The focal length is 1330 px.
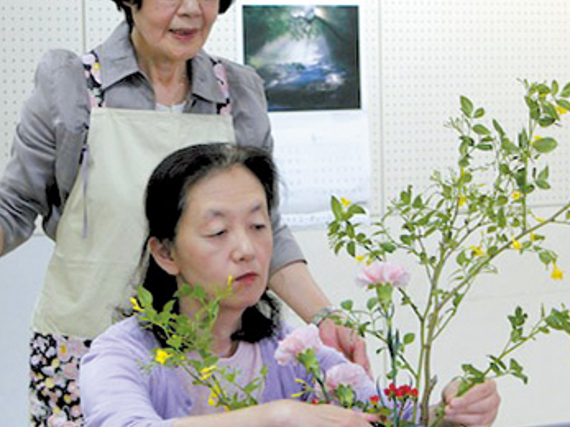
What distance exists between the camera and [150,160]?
93.5 inches

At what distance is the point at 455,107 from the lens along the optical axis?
4035 millimetres

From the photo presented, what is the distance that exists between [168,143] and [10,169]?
0.93 feet

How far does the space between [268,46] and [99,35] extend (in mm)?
496

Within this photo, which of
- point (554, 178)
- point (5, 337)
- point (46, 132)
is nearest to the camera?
point (46, 132)

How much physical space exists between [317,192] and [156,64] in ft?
4.84

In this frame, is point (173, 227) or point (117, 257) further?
point (117, 257)

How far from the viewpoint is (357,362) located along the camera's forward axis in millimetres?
1793

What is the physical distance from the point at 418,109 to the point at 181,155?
224cm

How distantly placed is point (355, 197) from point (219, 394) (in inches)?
102

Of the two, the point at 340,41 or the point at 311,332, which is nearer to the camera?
the point at 311,332

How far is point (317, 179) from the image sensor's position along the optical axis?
12.6ft

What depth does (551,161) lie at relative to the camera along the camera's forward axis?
4.17 metres

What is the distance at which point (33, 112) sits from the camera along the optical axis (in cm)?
233

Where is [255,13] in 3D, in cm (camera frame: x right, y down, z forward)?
(-8, -56, 375)

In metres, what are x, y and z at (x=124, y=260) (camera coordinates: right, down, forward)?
(-0.29, 0.08, 2.40)

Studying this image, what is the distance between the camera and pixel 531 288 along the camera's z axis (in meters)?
4.17

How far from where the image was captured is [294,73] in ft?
12.5

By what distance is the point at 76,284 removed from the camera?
7.90ft

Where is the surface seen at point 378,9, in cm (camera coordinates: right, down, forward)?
(27, -60, 390)

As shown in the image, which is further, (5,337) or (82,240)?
(5,337)

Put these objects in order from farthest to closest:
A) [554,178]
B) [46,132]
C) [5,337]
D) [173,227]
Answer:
1. [554,178]
2. [5,337]
3. [46,132]
4. [173,227]

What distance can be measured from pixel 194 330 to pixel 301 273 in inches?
40.1
